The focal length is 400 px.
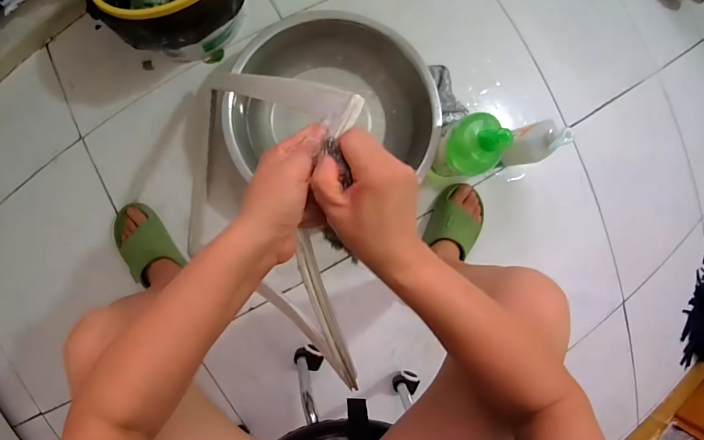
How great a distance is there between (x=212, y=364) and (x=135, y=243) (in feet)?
0.971

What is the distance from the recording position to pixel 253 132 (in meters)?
0.734

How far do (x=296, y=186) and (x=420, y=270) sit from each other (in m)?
0.121

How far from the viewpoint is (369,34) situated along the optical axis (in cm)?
67.4

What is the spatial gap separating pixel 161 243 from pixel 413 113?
0.551 metres

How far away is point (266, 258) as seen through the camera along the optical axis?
312 mm

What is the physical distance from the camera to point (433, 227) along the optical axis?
794 millimetres

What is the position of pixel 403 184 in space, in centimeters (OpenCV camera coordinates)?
(4.0, -2.7, 30.7)

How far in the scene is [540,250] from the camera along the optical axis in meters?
0.877

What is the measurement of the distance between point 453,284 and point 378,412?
605 millimetres

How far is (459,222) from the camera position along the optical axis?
77.9cm

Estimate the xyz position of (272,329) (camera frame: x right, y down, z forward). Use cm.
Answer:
(-15.6, 21.8, 77.1)

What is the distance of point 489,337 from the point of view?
0.311m

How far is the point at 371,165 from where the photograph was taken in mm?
301

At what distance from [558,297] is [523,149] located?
35.3 cm

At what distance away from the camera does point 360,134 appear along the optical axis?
31.0 centimetres

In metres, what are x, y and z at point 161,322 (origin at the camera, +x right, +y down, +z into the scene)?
(-0.145, 0.079, 0.277)

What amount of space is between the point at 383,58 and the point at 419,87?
87 mm
